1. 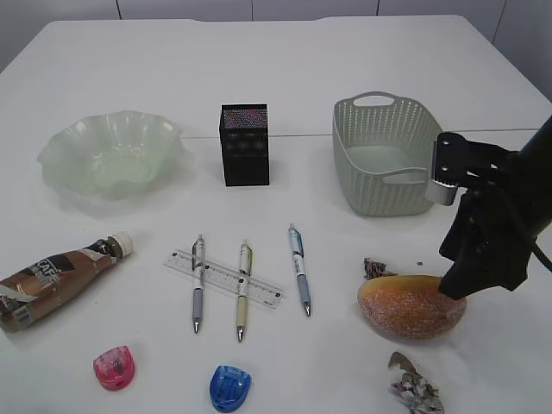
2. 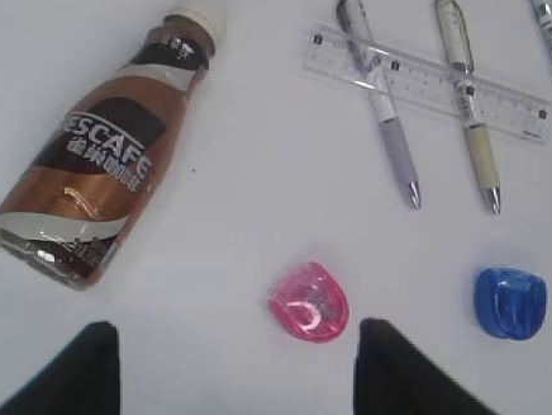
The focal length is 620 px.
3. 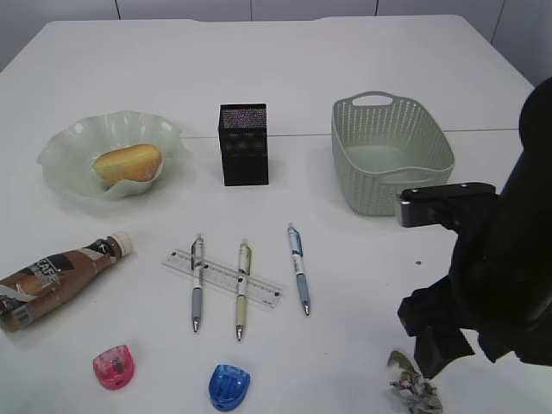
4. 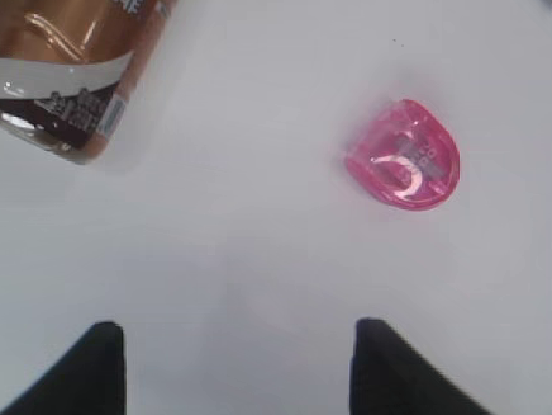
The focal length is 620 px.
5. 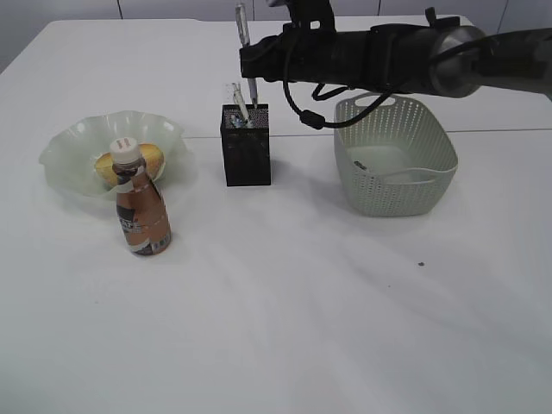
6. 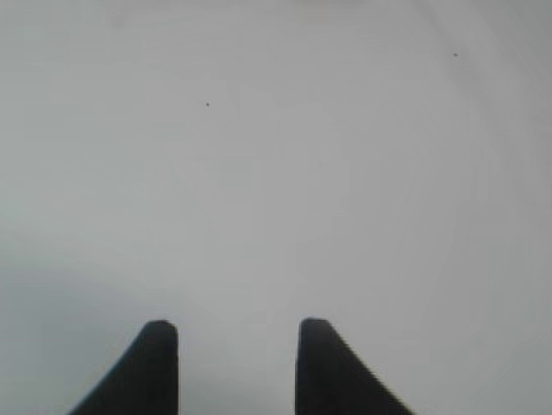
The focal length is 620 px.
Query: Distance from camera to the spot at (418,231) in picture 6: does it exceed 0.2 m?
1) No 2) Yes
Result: 2) Yes
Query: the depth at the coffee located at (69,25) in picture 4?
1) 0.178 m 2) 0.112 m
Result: 1) 0.178 m
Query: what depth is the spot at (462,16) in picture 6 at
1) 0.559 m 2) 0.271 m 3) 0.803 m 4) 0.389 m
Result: 4) 0.389 m
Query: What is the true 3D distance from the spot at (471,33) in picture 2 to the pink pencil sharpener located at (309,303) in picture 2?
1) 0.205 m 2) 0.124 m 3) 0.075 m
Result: 1) 0.205 m
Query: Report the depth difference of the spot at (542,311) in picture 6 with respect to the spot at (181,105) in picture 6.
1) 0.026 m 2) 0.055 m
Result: 2) 0.055 m
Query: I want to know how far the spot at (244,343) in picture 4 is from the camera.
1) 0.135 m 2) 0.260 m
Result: 2) 0.260 m
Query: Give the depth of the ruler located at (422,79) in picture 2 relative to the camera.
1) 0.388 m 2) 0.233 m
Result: 1) 0.388 m
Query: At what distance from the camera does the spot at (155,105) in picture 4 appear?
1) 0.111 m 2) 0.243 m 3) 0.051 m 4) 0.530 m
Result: 2) 0.243 m
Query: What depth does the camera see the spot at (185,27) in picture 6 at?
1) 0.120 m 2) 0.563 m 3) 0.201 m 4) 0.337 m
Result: 4) 0.337 m
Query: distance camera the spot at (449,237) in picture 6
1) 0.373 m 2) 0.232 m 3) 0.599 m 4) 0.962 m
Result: 1) 0.373 m
